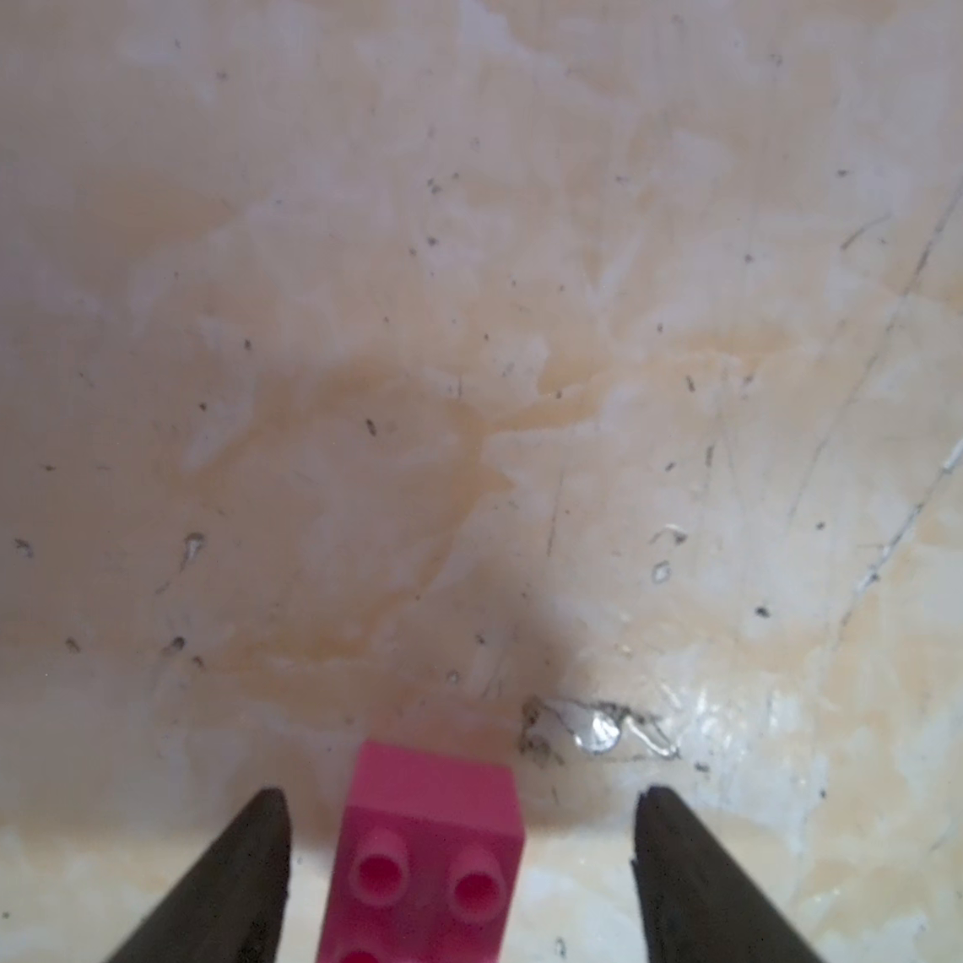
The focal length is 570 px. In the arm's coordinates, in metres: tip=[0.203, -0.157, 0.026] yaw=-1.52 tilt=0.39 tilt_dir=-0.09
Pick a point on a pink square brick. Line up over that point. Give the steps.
Pink square brick: at (431, 831)
Where the gripper would land: (457, 811)
Gap right in the picture ~ -0.005 m
Gap up in the picture ~ -0.002 m
Picture right, in the arm's axes = (cos(yaw), sin(yaw)) = (cos(-1.52), sin(-1.52)) = (0.051, -0.999)
Picture up, in the arm's axes = (-sin(yaw), cos(yaw)) = (0.999, 0.051)
Move = gap right * picture right + gap up * picture up = -0.005 * (0.051, -0.999) + (-0.002) * (0.999, 0.051) = (-0.002, 0.005) m
New position = tip + move = (0.203, -0.157) + (-0.002, 0.005) = (0.201, -0.152) m
Length of the move = sqrt((-0.002)**2 + 0.005**2) = 0.005 m
Lined up already (within 0.02 m)? 0.005 < 0.02, so yes
